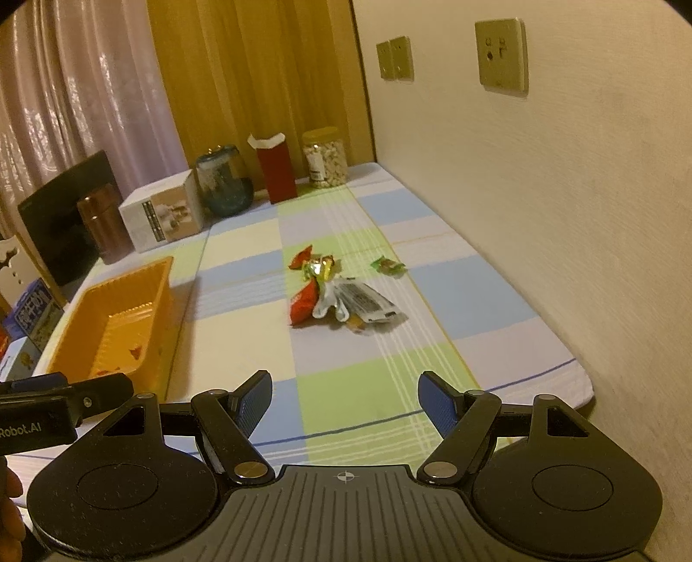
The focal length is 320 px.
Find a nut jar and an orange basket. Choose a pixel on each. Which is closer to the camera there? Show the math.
Nut jar: pixel (323, 145), depth: about 70.0 cm
Orange basket: pixel (116, 327), depth: about 48.2 cm
Depths: 48.2 < 70.0
Closer to the camera: orange basket
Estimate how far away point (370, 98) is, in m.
0.74
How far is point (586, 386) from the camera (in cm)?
26.0
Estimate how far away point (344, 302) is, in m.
0.40
